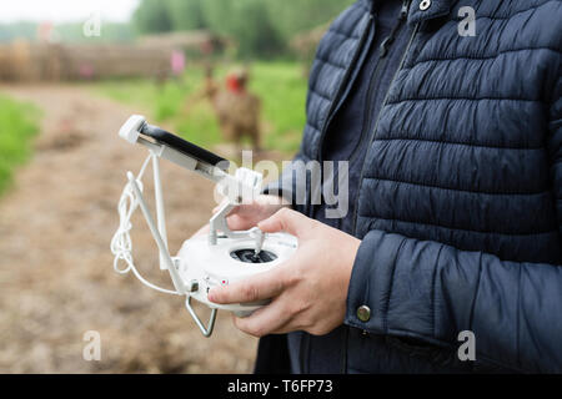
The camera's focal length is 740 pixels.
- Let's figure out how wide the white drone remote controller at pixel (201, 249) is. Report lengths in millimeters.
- approximately 203 mm
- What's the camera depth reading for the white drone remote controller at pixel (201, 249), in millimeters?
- approximately 888 mm
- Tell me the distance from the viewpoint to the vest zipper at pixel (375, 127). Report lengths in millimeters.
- approximately 897 mm
